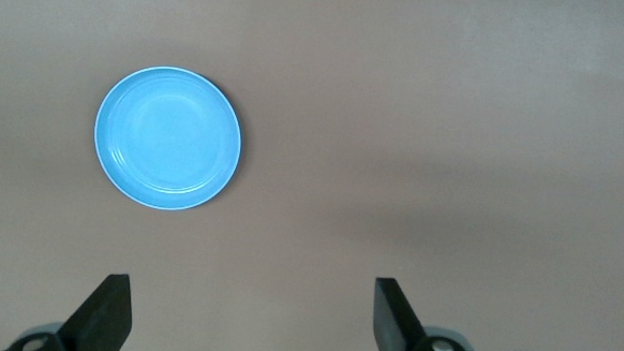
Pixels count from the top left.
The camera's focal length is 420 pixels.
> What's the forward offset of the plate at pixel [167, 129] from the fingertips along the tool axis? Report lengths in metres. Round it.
Approx. 0.42 metres.
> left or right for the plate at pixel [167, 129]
Left.
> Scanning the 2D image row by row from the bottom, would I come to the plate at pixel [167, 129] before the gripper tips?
No.
